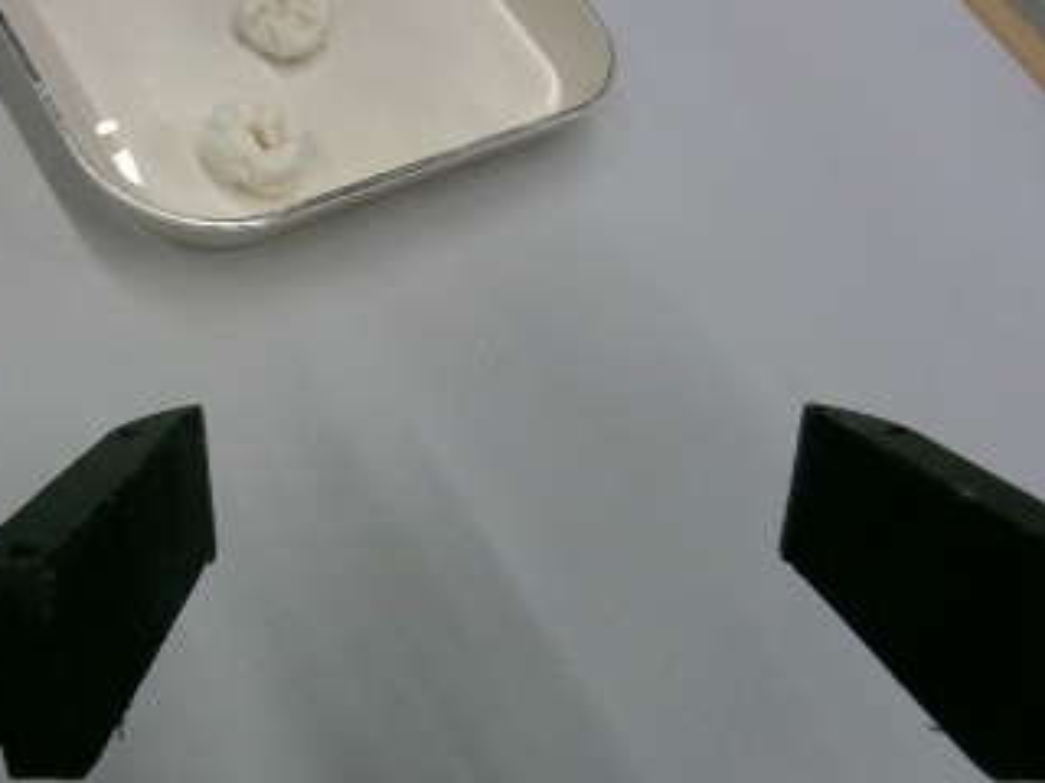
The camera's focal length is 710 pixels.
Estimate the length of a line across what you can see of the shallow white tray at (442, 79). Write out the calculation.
Physical size ≈ 12.1 cm
Edges: (57, 123), (560, 123)
Size in pixels = 560 − 57 = 503 px
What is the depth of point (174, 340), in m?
0.151
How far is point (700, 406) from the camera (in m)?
0.186
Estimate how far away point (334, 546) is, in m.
0.144
